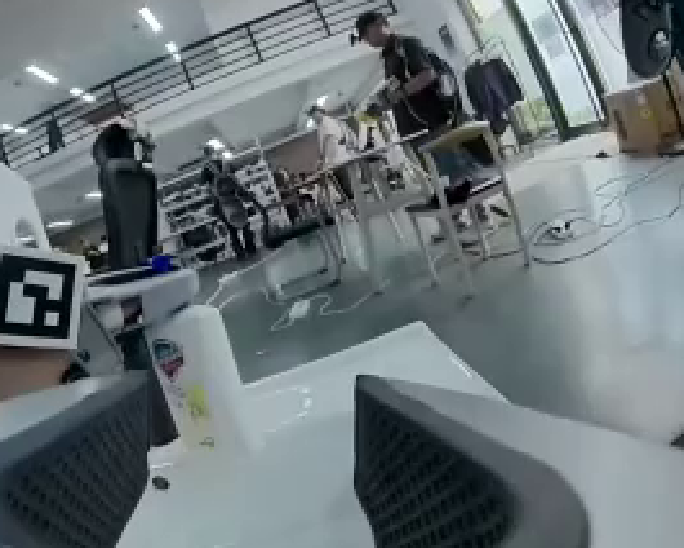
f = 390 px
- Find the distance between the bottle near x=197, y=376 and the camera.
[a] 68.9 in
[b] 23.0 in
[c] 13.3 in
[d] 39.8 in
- c
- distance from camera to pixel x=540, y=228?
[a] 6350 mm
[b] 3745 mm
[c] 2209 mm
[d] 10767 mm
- c
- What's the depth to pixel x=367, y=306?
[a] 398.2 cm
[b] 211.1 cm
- b
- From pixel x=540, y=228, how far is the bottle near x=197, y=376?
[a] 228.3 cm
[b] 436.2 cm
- a
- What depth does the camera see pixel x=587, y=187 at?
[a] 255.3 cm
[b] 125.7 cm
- a
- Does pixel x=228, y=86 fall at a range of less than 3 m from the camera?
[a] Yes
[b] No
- b
